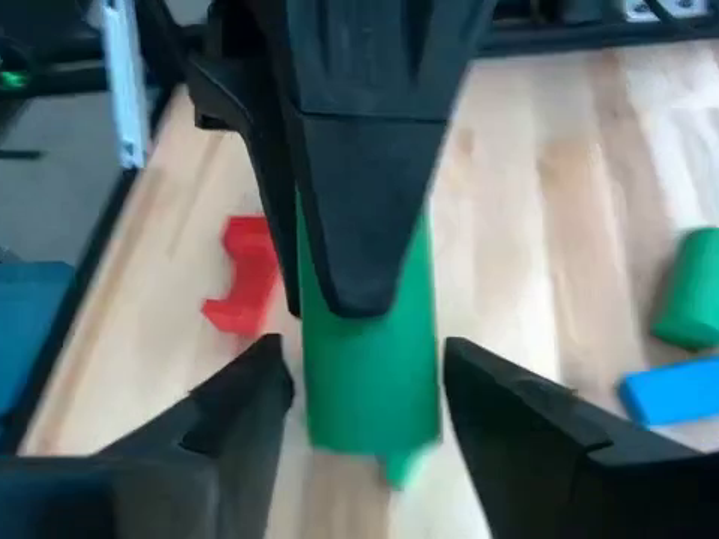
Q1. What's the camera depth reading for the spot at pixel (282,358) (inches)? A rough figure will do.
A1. 4

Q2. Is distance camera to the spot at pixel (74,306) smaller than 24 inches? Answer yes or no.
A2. yes

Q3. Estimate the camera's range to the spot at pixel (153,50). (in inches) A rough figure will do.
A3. 17

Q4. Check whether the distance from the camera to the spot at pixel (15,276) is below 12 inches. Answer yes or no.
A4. no

